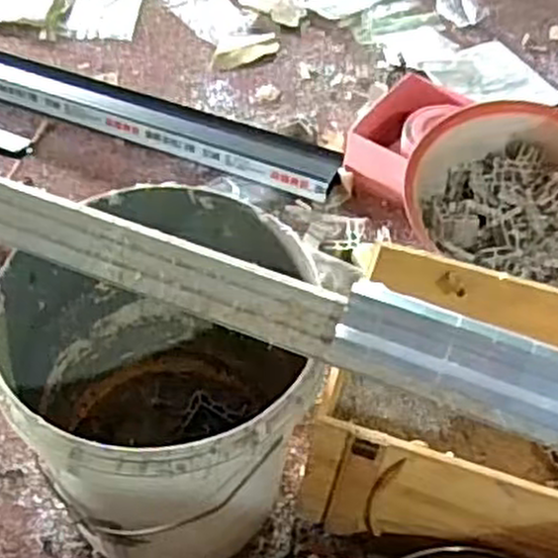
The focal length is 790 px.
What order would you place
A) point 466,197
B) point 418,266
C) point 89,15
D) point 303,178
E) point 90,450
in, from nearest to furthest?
1. point 90,450
2. point 418,266
3. point 466,197
4. point 303,178
5. point 89,15

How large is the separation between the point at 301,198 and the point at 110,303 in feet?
1.54

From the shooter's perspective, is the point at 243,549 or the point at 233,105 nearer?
the point at 243,549

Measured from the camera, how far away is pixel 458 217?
3.474 ft

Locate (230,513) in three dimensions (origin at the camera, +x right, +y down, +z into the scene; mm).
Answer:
(-53, 256, 845)

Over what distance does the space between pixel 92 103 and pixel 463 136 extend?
0.63 meters

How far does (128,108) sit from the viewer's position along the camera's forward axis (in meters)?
1.36

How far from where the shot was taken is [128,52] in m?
1.52

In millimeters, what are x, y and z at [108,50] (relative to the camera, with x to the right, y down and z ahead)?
(-328, -437, 1519)

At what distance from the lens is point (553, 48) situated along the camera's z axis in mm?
1604

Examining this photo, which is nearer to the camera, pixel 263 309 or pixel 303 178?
pixel 263 309

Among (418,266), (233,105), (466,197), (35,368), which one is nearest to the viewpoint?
(35,368)

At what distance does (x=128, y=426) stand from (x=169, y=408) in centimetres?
5.3

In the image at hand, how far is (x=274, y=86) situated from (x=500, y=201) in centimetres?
54.2

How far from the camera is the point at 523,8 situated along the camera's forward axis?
1684 millimetres

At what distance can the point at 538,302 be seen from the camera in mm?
881

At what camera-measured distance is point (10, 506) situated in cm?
88.6

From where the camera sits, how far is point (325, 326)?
632mm

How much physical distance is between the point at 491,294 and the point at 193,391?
0.36 metres

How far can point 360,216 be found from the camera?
123.2 centimetres

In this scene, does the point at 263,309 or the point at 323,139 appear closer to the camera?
the point at 263,309

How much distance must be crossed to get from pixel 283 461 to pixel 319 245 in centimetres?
36.7

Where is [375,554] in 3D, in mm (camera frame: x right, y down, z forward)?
(108, 309, 872)
